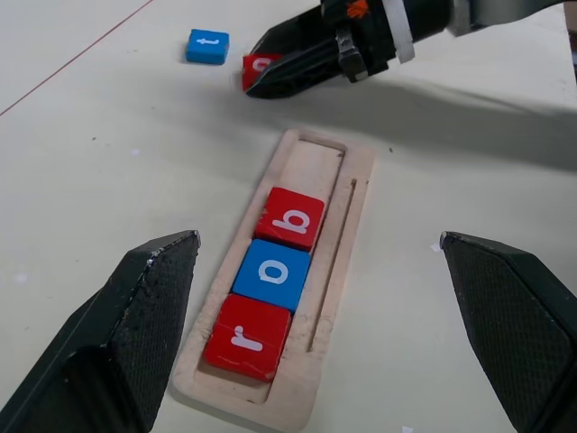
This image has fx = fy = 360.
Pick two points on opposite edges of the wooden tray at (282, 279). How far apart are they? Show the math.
Real span ~ 6.0 cm
Edge pixels: (222, 261), (340, 297)
Span in the image = sqrt((340 - 222)**2 + (297 - 261)**2) = 123 px
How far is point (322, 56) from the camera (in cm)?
22.6
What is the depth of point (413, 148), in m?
0.23
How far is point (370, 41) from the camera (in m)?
0.21
